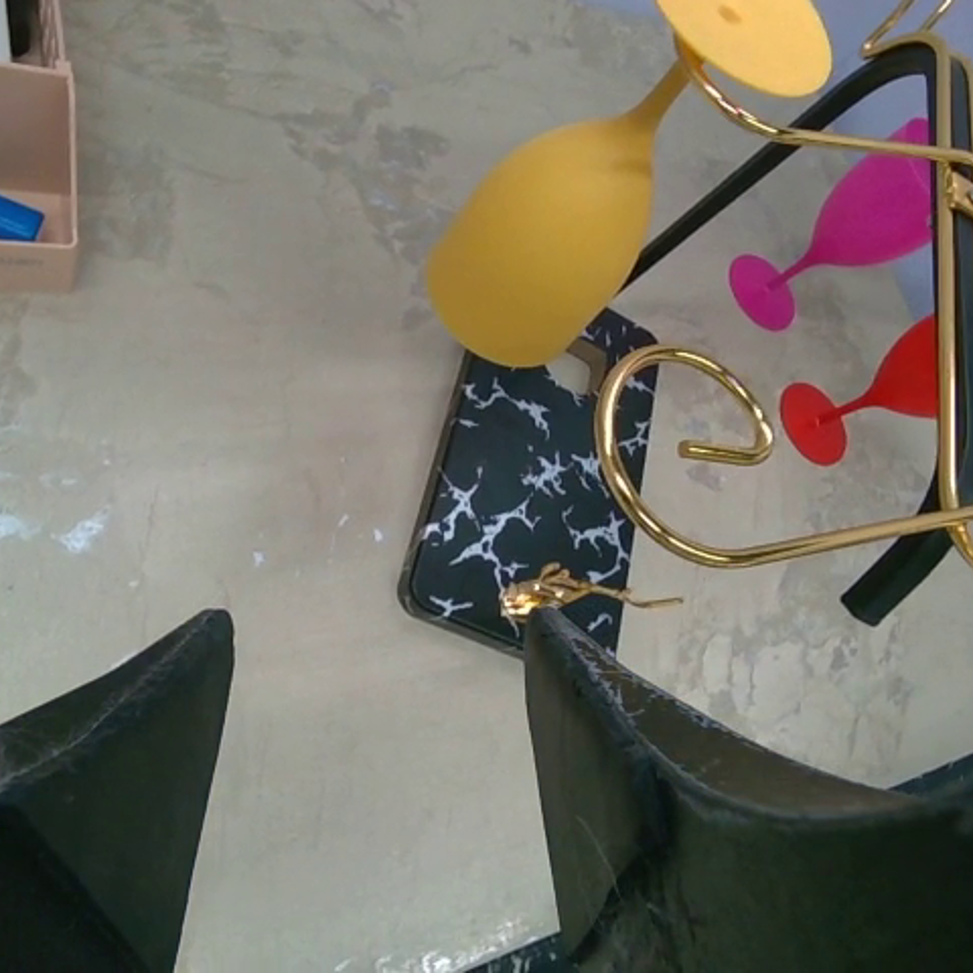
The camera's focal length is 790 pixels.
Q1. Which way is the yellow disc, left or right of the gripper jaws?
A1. right

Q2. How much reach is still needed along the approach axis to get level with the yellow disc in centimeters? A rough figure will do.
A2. 19

